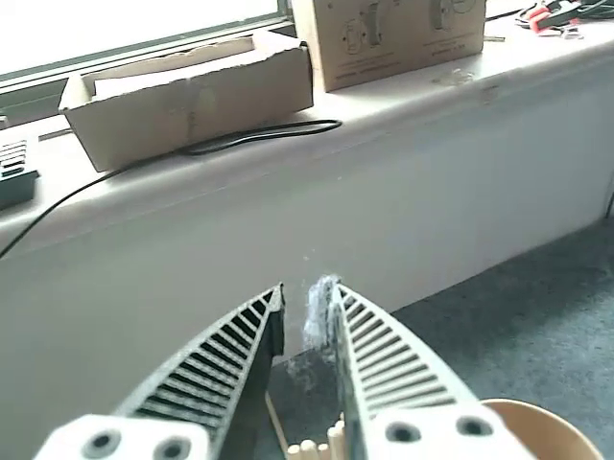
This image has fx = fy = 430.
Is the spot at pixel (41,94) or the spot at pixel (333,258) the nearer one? The spot at pixel (333,258).
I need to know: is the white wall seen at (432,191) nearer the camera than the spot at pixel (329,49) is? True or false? False.
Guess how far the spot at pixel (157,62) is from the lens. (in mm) 401 mm.
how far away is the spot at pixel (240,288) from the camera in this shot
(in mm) 418 mm.
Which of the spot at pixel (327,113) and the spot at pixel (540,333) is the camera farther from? The spot at pixel (540,333).
